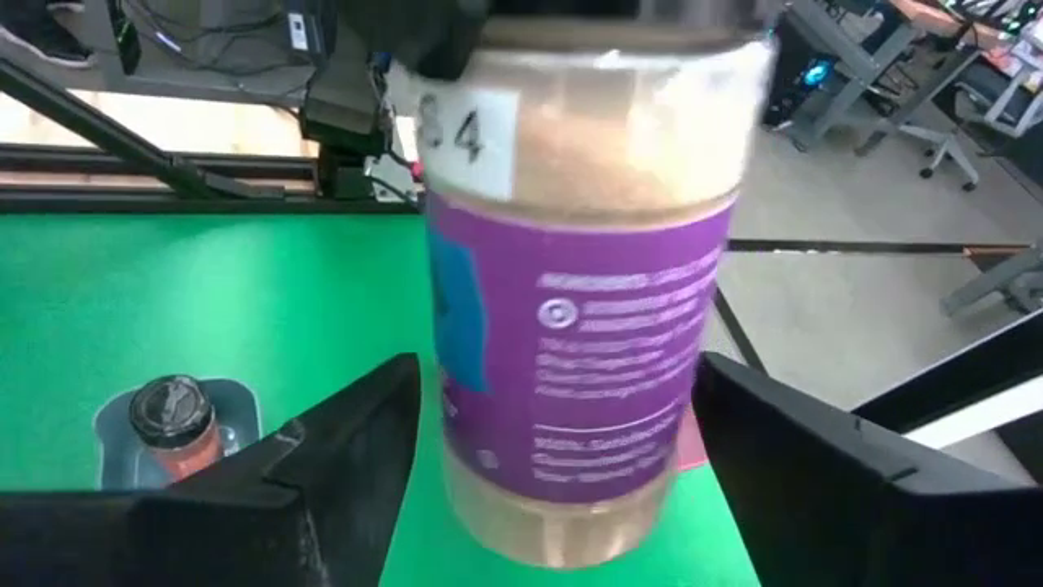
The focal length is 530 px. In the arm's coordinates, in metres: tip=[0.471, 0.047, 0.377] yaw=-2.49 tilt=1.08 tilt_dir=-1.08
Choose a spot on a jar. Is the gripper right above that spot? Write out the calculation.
Jar: pixel (579, 294)
Spot straight below the gripper: (569, 381)
Offset right in the picture ≈ -0.015 m
Offset up in the picture ≈ -0.013 m, after correcting for the viewing angle (in raw pixels, the point is above the landing spot)
Picture right, in the arm's axes = (cos(yaw), sin(yaw)) = (cos(-2.49), sin(-2.49)) = (-0.795, -0.606)
Picture up, in the arm's axes = (-sin(yaw), cos(yaw)) = (0.606, -0.795)
Move = offset right × picture right + offset up × picture up = -0.015 × (-0.795, -0.606) + (-0.013) × (0.606, -0.795) = (0.004, 0.019) m
New position = tip + move = (0.471, 0.047) + (0.004, 0.019) = (0.475, 0.066) m
Distance to move = √(0.004² + 0.019²) = 0.019 m
Lined up (within 0.02 m)? 0.019 < 0.02, so yes
